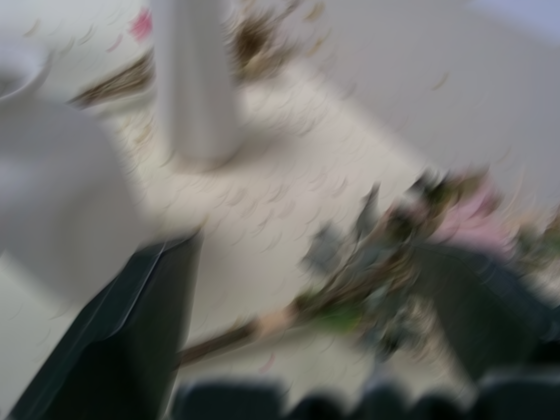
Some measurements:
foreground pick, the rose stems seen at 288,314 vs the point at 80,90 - The rose stems seen at 288,314
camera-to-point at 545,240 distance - 23 cm
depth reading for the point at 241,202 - 28 cm
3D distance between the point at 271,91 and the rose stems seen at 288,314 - 27 cm
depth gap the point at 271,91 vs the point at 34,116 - 25 cm
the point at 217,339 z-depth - 20 cm
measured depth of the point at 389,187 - 31 cm
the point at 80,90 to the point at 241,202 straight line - 22 cm
